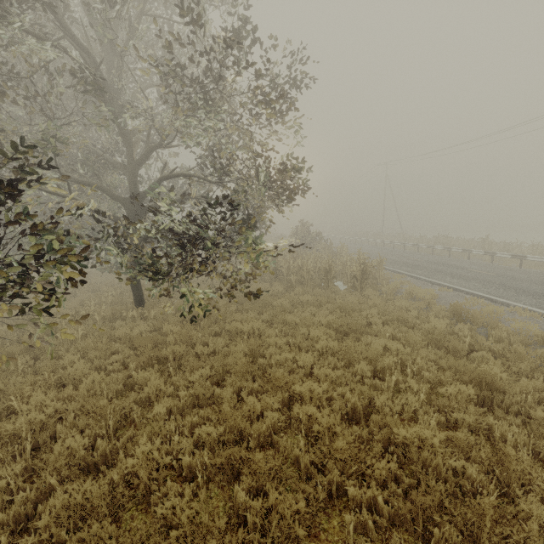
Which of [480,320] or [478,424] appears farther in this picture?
[480,320]

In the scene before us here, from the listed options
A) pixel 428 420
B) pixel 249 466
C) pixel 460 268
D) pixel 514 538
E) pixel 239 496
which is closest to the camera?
pixel 514 538

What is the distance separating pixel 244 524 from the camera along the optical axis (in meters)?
3.38

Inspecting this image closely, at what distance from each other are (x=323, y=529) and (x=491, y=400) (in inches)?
165

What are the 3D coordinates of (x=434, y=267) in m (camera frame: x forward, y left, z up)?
(17.80, -10.65, 0.31)

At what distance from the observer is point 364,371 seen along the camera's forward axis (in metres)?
6.25

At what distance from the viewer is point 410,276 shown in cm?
1619

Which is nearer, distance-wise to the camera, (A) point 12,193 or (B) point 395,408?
(A) point 12,193

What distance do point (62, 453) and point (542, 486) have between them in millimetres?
6261

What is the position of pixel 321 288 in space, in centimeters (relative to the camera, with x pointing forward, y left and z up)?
(1398, -256, -85)

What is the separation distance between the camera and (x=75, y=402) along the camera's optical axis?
210 inches

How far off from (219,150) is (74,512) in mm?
9068

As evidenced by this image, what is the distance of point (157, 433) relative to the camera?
452 cm

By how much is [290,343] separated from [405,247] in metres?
25.4

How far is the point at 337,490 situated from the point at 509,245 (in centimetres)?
2610

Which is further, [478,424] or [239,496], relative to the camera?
[478,424]

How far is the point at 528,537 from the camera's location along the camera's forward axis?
9.63ft

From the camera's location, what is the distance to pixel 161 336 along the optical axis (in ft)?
29.3

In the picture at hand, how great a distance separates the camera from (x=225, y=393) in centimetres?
520

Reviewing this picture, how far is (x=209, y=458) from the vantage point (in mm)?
4027

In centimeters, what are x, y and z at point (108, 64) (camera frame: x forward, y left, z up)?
(966, 581, 738)

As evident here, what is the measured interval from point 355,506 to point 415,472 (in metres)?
0.99

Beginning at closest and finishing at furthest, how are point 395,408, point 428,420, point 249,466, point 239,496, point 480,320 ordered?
point 239,496, point 249,466, point 428,420, point 395,408, point 480,320
